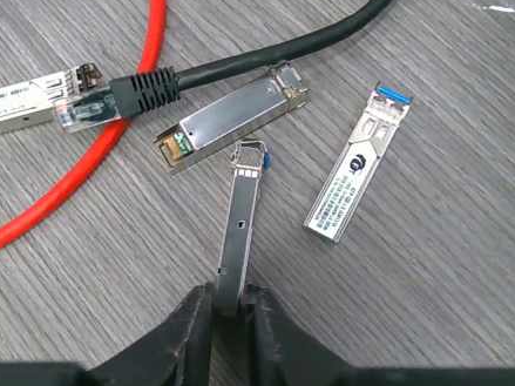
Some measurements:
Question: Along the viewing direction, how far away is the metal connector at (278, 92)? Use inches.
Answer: 6.3 in from the camera.

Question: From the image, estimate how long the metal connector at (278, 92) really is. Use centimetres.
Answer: I'd put the metal connector at (278, 92) at 5.5 cm.

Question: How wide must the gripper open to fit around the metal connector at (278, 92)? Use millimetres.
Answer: I'd say 15 mm.

